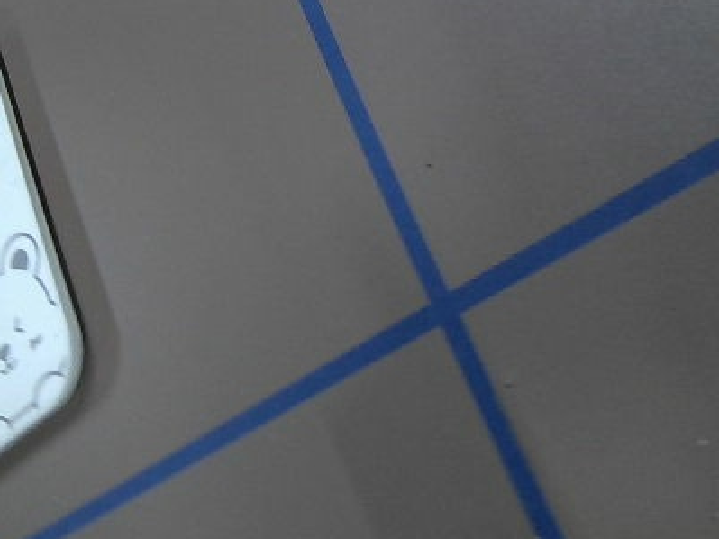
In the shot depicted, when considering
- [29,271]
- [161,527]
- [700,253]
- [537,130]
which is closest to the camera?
[700,253]

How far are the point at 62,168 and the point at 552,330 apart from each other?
0.329m

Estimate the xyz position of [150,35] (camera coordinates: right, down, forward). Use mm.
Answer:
(-123, -137, 476)

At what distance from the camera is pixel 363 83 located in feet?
1.284

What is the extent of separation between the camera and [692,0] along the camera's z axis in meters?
0.310

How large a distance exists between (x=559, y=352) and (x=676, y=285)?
0.052m

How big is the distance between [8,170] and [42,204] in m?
0.046

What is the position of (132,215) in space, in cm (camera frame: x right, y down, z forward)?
(-13.1, -3.1, 47.5)

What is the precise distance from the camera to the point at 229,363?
427 millimetres

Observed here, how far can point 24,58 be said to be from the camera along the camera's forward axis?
0.544 meters

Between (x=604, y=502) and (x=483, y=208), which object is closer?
(x=604, y=502)

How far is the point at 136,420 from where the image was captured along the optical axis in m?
0.460

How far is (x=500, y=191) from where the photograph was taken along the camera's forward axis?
35.0 centimetres

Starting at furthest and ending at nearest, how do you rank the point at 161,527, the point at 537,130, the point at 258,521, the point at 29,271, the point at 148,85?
1. the point at 29,271
2. the point at 148,85
3. the point at 161,527
4. the point at 258,521
5. the point at 537,130

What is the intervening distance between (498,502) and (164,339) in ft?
0.665

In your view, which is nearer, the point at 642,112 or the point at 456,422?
the point at 642,112

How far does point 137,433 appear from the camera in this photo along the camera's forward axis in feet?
1.509

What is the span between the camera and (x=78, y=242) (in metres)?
0.499

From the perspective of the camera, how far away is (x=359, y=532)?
0.379m

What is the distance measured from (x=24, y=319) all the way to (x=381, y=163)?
0.272m

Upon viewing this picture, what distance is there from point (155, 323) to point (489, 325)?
19.9 cm

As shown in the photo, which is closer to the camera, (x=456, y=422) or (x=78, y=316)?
(x=456, y=422)

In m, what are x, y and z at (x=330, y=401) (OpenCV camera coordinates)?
(-0.013, 0.061, 0.391)
